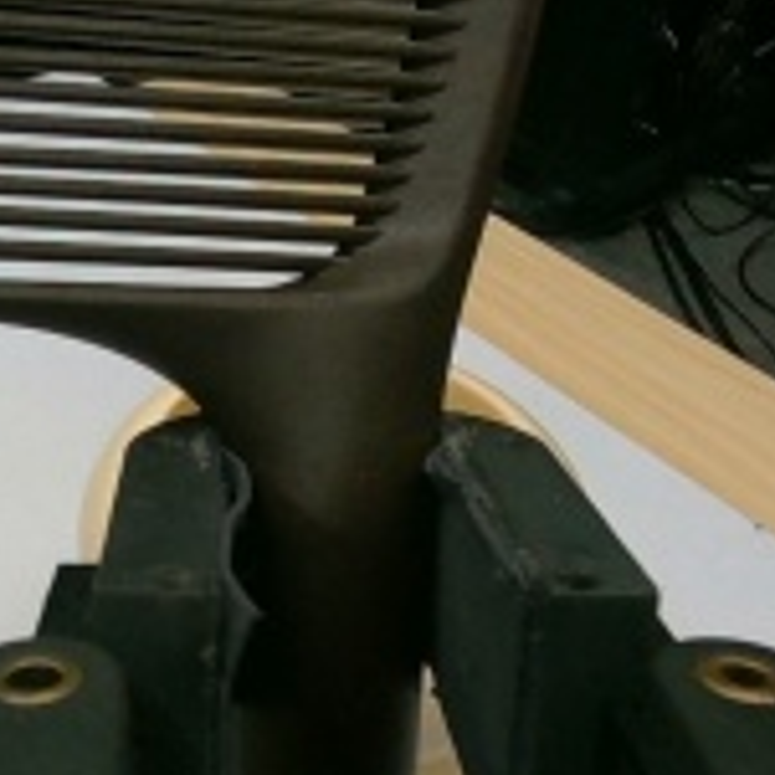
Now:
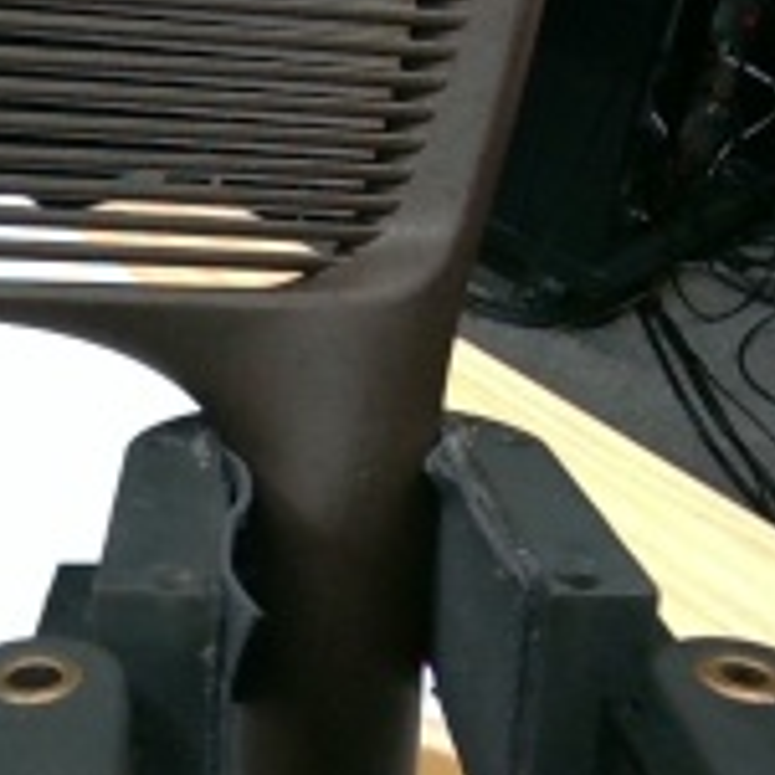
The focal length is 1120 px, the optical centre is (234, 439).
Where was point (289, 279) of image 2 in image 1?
moved
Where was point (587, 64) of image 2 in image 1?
out of view
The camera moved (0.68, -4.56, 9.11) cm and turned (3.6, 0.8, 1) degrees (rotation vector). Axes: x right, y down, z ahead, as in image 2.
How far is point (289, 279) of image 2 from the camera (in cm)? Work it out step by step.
In image 1: it moved, so can't triangulate
Depth by eye ≈ 9.2 cm
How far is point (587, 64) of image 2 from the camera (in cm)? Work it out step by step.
In image 1: out of view, so can't triangulate
Depth by eye ≈ 146.9 cm
